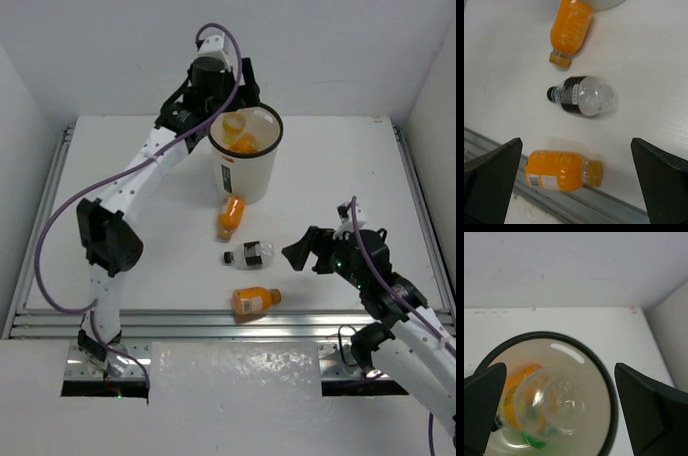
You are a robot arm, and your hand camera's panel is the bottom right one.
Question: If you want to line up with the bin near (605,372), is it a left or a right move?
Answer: right

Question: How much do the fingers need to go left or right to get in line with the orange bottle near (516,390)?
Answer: 6.8 cm to the left

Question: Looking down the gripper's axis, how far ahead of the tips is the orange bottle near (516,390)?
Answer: ~3.8 cm

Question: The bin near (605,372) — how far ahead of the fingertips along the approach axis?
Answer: ~6.0 cm

